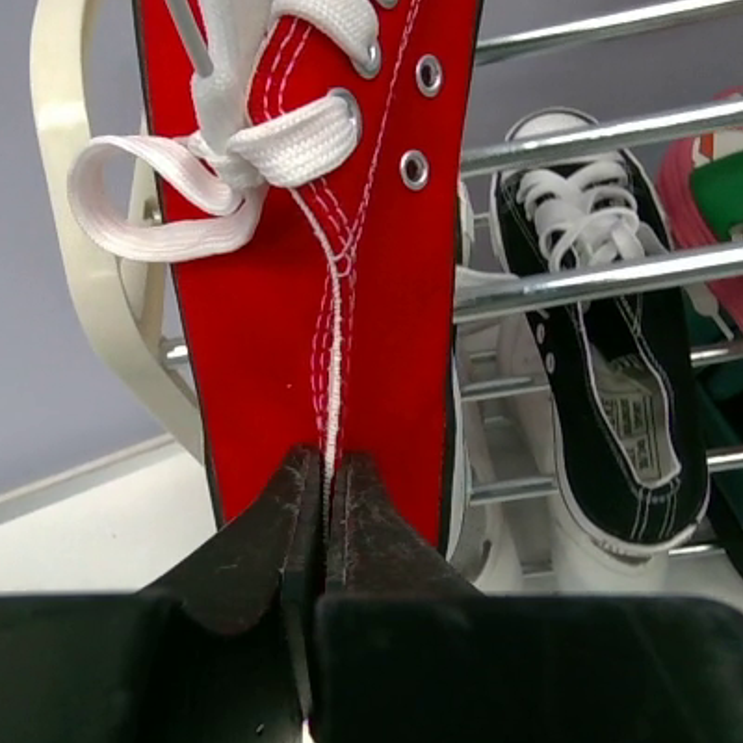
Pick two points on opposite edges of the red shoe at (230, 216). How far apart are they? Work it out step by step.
Real span ≈ 8.1 cm
Opposite edges: (73, 205), (453, 233)
Span in the image = √((453 - 73)² + (233 - 205)²) = 381 px
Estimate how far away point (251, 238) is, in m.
0.15
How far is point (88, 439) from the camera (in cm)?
60.2
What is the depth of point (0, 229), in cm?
40.4
